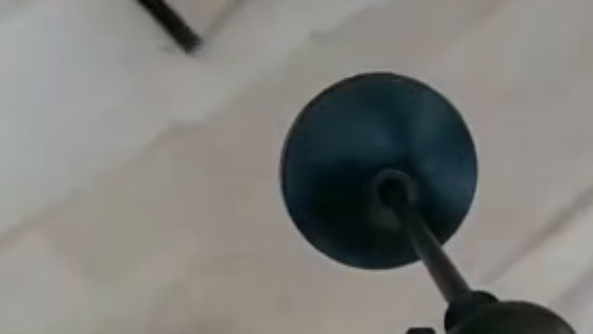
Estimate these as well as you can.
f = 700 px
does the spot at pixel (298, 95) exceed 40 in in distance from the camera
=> no
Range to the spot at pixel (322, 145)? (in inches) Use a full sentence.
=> The range from the camera to the spot at pixel (322, 145) is 6.7 in.
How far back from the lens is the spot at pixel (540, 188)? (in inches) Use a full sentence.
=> From where the picture was taken, the spot at pixel (540, 188) is about 18.1 in away.
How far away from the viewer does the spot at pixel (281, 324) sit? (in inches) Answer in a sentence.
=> The distance between the camera and the spot at pixel (281, 324) comes out to 16.3 in.
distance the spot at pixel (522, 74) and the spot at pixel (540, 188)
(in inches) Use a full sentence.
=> The vector from the spot at pixel (522, 74) to the spot at pixel (540, 188) has a length of 3.0 in.
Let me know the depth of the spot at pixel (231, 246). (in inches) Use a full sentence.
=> From the look of it, the spot at pixel (231, 246) is 15.9 in from the camera.
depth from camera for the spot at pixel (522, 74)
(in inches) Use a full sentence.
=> In this image, the depth of the spot at pixel (522, 74) is roughly 17.9 in.
